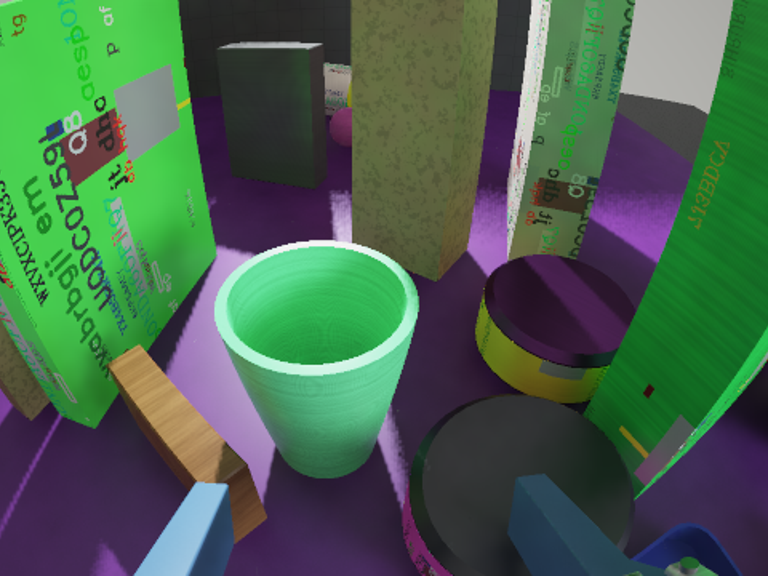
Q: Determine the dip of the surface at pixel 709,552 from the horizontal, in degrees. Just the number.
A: 89
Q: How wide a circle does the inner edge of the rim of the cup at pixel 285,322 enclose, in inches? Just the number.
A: 2.3
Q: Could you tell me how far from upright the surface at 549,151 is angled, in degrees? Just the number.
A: 0
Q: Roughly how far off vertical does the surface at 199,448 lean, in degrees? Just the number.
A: 90
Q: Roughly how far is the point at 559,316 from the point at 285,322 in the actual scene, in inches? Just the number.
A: 5.0
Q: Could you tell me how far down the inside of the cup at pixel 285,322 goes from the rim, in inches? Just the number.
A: 3.0
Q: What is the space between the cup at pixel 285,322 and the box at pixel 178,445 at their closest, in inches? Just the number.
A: 0.6
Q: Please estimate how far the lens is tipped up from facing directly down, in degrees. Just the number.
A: 51
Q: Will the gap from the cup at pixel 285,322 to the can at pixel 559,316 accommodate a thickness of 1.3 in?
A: yes
